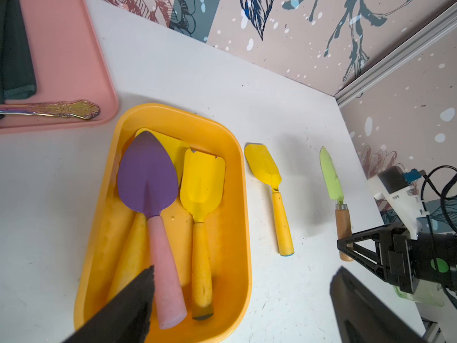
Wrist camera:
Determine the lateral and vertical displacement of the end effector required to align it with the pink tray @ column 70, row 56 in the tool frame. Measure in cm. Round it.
Left by 24 cm, then up by 9 cm
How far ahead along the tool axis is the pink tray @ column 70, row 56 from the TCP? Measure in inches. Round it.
Approximately 10 in
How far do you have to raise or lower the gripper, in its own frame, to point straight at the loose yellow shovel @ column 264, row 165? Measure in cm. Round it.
Down by 8 cm
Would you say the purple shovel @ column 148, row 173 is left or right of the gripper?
Left
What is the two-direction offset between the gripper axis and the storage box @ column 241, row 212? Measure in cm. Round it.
Left by 1 cm, then down by 9 cm
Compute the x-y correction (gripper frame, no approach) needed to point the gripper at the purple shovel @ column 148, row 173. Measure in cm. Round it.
Left by 12 cm, then down by 3 cm
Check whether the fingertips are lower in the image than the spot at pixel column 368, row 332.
No
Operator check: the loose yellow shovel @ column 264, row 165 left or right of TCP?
Right
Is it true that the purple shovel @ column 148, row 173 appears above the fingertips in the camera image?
Yes
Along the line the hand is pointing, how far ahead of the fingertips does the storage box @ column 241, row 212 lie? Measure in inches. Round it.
Approximately 6 in
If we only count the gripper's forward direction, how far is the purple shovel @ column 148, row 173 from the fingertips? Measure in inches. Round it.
Approximately 6 in
